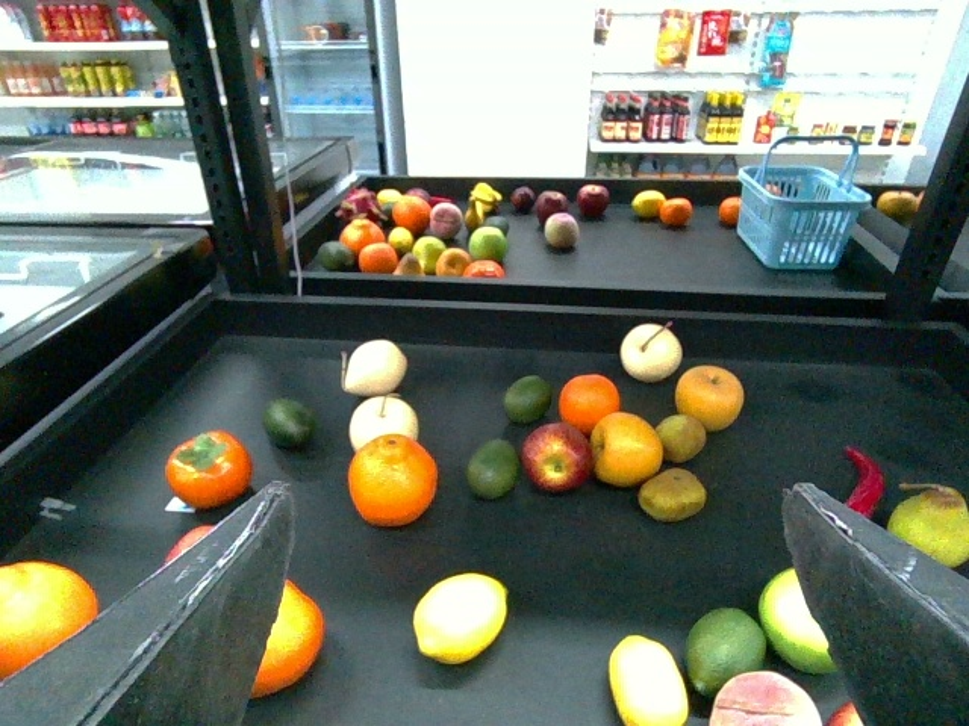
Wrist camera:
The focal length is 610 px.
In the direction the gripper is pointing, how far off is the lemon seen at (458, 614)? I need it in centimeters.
25.3 cm

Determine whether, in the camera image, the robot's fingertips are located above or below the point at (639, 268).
below

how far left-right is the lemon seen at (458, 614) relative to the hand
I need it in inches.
1.2 in to the left

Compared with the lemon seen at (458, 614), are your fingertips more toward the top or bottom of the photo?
top

